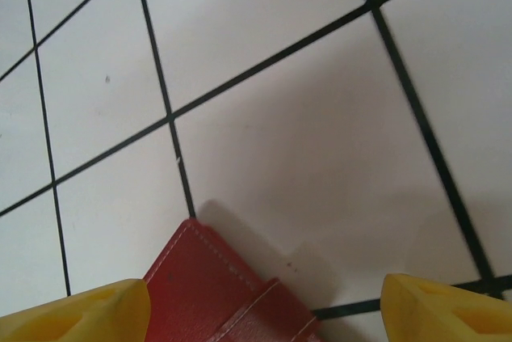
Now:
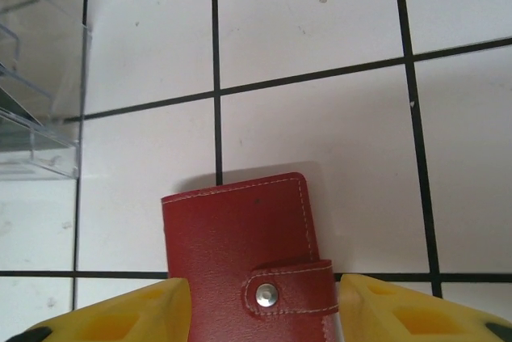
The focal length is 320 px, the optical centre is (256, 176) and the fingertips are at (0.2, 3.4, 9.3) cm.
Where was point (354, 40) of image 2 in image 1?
[132, 110]
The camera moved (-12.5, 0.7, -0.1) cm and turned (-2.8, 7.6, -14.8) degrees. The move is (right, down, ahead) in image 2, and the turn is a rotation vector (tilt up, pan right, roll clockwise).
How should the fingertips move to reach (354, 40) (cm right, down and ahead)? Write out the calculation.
Match in image 1: (132, 110)
Lens distortion: small
With the camera's turn undone = (132, 110) rotated by (2.8, -7.6, 14.8) degrees = (104, 52)
Disparity in x = 104 - 354 = -250 px
Pixels from centre = 104 - 256 = -152 px
Depth = (focal length · move right - pixels from centre · move ahead) / disparity = (320 · (-12.5) - (-152) · (-0.1)) / (-250) = (-4000 - 15.2) / (-250) = -4015.2 / (-250) = 16.1 cm
Right of the camera = (x - centre x) · depth / focal length = (354 - 256) · 16.1 / 320 = 4.9 cm
Down from the camera = (y - centre y) · depth / focal length = (40 - 176) · 16.1 / 320 = -6.8 cm
From the fingertips = (right, down, depth) - fingertips = (4.9, -6.8, 16.1) - (0.2, 3.4, 9.3) = (4.7, -10.2, 6.8) cm
Is that point where the fingertips would close? no
